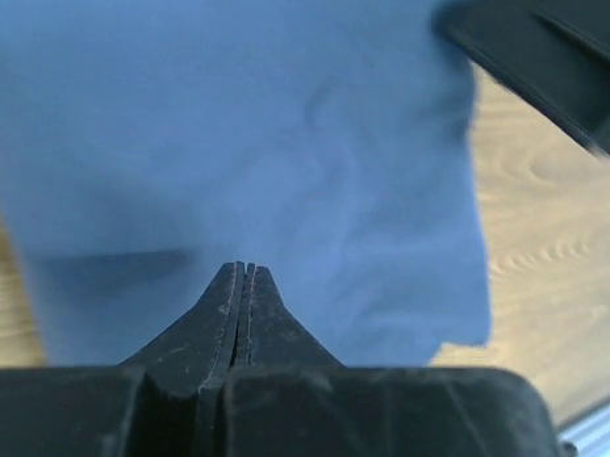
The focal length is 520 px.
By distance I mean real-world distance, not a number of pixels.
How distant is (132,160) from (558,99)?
5.54 inches

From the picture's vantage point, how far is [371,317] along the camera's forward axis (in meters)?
0.255

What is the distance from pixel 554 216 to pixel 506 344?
0.104 metres

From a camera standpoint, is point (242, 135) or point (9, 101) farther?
point (242, 135)

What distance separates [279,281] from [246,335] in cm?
12.3

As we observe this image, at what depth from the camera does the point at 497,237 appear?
357 mm

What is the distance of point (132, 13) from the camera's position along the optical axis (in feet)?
0.497

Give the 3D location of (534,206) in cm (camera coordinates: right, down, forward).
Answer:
(16.3, -1.6, 37.7)

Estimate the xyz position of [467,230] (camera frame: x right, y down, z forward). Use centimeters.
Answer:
(8.4, 0.1, 27.4)

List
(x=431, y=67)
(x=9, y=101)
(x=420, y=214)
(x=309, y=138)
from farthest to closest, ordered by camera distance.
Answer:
(x=420, y=214), (x=431, y=67), (x=309, y=138), (x=9, y=101)

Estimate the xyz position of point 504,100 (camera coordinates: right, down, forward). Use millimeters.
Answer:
(121, -78, 320)

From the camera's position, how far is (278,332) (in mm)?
91

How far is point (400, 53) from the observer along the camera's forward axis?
8.42 inches

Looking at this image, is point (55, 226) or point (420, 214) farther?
point (420, 214)

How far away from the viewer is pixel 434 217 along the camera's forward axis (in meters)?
0.256

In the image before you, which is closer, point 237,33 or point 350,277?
point 237,33

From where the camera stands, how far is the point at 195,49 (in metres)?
0.167

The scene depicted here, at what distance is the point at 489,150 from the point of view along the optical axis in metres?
0.324

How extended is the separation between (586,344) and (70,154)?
513 mm

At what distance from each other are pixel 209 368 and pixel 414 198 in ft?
0.609

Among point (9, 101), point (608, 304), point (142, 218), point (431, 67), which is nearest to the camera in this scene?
point (9, 101)

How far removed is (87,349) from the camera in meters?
0.172

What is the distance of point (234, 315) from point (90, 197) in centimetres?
8.3
